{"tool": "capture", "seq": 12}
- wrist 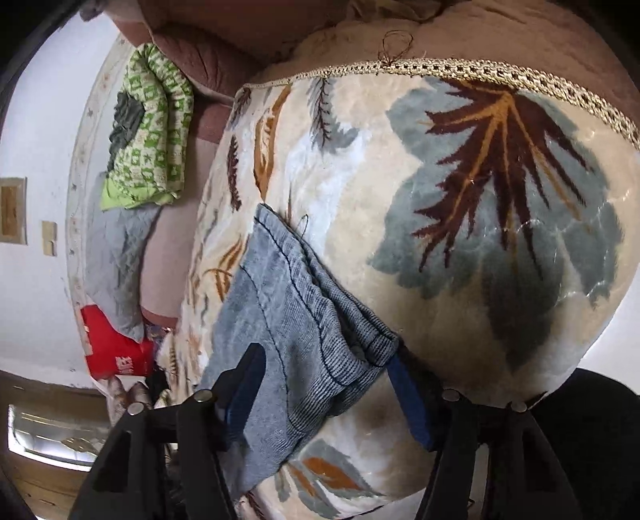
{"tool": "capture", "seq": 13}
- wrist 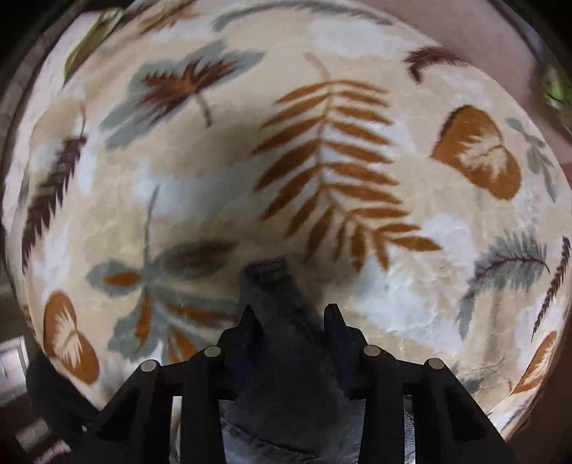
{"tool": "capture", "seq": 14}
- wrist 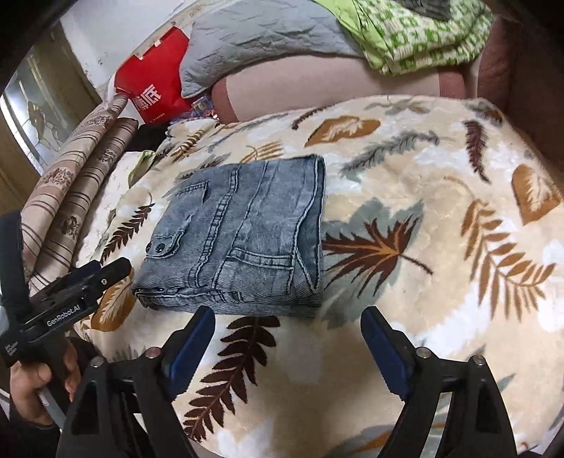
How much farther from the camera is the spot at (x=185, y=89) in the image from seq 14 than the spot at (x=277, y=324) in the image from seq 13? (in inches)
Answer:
16.4 in
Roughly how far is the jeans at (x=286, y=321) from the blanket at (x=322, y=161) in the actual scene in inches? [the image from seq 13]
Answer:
4.1 in
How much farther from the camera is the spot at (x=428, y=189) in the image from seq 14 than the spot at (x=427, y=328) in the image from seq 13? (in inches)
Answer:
2.4 in
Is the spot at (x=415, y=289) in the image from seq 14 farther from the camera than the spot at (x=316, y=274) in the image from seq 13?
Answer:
yes
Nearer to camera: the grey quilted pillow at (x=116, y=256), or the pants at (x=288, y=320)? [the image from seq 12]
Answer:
the pants
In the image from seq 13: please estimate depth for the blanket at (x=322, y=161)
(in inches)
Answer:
5.5 in
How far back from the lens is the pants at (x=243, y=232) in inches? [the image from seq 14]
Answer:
8.3 in
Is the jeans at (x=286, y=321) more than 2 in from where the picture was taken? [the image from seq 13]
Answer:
yes
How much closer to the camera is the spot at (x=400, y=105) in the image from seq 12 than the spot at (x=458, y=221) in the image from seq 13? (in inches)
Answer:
1.2 in
